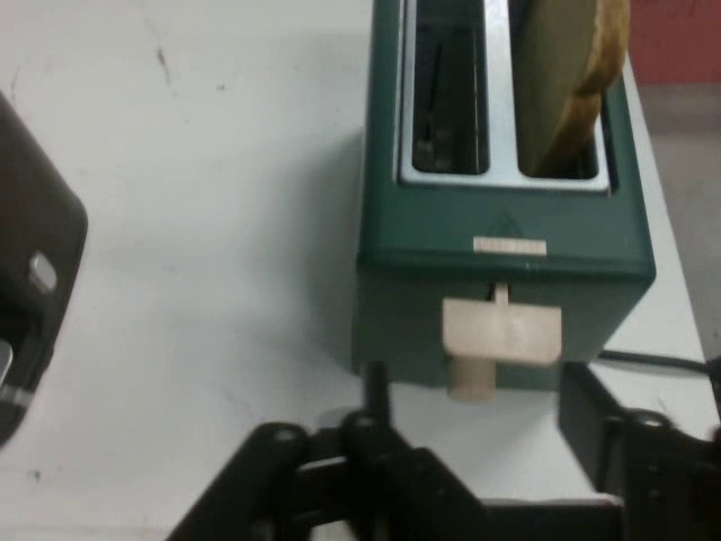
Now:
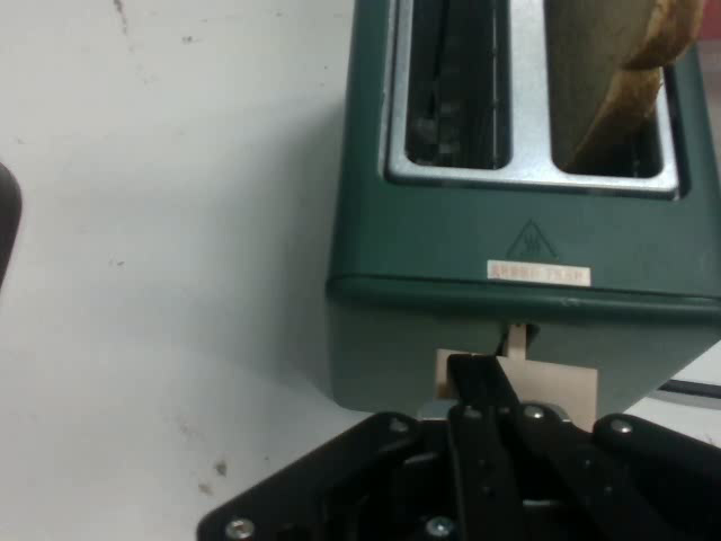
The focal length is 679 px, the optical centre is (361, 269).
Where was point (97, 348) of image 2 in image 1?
[155, 338]
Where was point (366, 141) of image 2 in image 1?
[383, 157]
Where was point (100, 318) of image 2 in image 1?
[157, 313]
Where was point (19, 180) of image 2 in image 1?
[84, 204]
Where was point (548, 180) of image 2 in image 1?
[517, 183]
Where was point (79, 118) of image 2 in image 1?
[132, 153]
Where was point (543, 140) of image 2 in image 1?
[512, 155]
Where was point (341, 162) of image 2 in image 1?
[365, 173]
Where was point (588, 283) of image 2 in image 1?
[545, 252]
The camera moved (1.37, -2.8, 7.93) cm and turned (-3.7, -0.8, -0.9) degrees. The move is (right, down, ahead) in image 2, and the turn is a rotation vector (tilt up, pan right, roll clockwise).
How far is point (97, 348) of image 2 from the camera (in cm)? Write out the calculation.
Same point in image 1: (155, 338)
Lens distortion: small
With the camera's turn undone = (155, 338) rotated by (3.7, 0.8, 0.9) degrees = (165, 291)
Parallax in x = 165 − 97 = 68 px
Pixels from centre = 165 − 361 = -196 px
Depth = (focal length × move right − pixels from centre × move ahead) / parallax = (679 × 1.37 − (-196) × 7.93) / 68 = (930.23 − (-1554.28)) / 68 = 2484.51 / 68 = 36.5 cm
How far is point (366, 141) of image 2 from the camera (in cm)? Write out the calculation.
Same point in image 1: (383, 157)
Lens distortion: small
With the camera's turn undone = (383, 157) rotated by (3.7, 0.8, 0.9) degrees = (395, 112)
Parallax in x = 395 − 366 = 29 px
Pixels from centre = 395 − 361 = 34 px
Depth = (focal length × move right − pixels from centre × move ahead) / parallax = (679 × 1.37 − 34 × 7.93) / 29 = (930.23 − 269.62) / 29 = 660.61 / 29 = 22.8 cm
